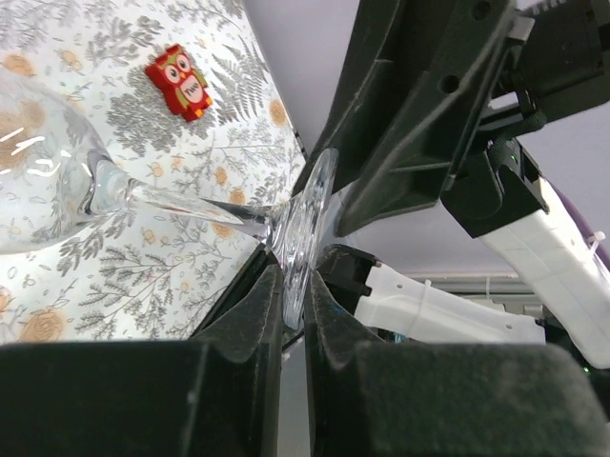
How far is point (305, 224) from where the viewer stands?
0.13 metres

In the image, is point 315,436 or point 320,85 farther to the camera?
point 320,85

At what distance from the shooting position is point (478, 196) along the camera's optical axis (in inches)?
10.71

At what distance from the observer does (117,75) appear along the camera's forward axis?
34.9cm

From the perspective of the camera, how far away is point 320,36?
557 millimetres

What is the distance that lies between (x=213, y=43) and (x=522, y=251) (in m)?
0.42

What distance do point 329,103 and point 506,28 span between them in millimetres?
478

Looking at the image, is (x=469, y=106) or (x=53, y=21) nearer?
(x=469, y=106)

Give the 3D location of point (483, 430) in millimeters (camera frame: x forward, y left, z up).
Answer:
(29, -15, -16)

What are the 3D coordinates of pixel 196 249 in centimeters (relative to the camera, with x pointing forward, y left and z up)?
(41.6, 11.2, -2.0)

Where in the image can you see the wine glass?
(57, 182)

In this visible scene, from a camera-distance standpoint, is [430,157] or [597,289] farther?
[597,289]

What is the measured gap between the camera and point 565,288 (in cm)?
31.4

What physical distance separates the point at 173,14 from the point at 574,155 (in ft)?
1.86

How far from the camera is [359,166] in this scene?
208 mm

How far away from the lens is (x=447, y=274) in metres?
0.74

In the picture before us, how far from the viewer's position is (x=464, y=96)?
0.17 metres

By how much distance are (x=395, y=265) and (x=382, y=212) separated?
25.28 inches
